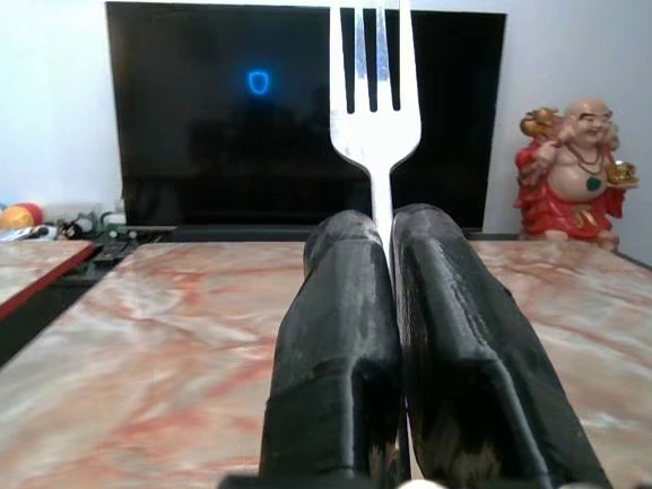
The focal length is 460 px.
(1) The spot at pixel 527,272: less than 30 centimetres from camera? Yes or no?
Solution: no
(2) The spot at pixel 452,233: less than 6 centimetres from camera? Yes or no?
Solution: no
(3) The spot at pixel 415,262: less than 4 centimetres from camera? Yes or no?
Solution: no
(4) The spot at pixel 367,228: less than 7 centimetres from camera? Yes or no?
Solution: no
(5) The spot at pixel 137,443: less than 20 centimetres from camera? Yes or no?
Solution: no
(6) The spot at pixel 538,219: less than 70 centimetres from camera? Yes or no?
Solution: no
